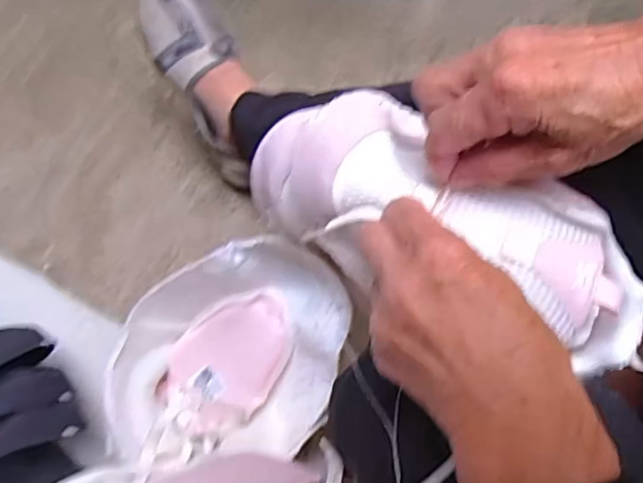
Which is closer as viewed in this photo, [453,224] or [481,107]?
[481,107]

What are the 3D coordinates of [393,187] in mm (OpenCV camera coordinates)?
(39, -29, 304)

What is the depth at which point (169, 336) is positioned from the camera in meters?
0.469

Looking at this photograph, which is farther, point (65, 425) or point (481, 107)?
point (65, 425)

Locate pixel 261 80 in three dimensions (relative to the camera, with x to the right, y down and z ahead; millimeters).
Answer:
(-74, -212, 777)

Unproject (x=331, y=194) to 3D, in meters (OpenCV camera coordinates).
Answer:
(0.007, -0.025, 0.308)

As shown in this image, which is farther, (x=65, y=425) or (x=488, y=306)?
(x=65, y=425)

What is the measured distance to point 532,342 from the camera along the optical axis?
0.700 ft

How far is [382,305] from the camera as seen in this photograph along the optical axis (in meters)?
0.237

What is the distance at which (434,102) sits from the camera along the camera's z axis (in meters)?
0.273

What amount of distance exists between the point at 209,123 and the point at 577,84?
0.471 meters

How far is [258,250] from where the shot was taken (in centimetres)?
39.8

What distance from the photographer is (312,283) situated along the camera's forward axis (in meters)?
0.410

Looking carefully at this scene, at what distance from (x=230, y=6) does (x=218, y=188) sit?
25.8cm

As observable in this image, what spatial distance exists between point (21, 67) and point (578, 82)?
0.787 meters

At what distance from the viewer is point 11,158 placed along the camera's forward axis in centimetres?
78.4

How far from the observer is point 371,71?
767mm

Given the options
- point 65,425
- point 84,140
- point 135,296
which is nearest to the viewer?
point 65,425

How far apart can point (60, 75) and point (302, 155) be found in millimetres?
610

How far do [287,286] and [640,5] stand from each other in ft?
2.181

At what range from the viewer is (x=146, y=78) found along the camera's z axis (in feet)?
2.562

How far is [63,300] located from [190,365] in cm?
30.5

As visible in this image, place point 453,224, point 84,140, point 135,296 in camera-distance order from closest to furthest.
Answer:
point 453,224 < point 135,296 < point 84,140
